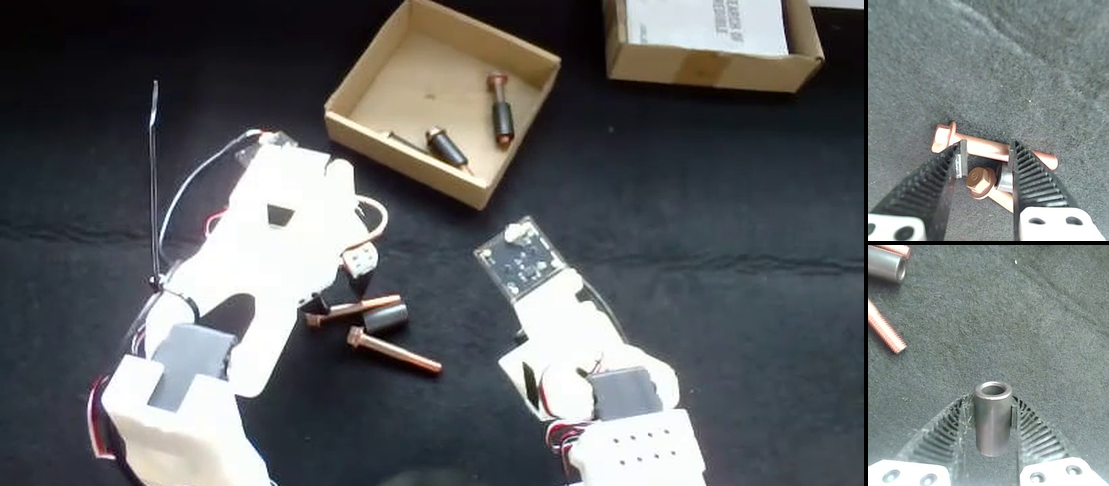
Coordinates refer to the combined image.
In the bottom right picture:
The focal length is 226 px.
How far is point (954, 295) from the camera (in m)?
0.16
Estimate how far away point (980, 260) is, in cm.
16.7
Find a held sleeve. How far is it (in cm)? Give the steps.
Pixel: (993, 420)
Edges: (992, 381), (994, 456)
Apparent size = sqrt((994 - 992)^2 + (456 - 381)^2) = 75 px
Physical size: about 4.2 cm
Distance = focal length * physical size / apparent size = 226 * 4.2 / 75 = 12.7 cm
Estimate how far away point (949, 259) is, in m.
0.16
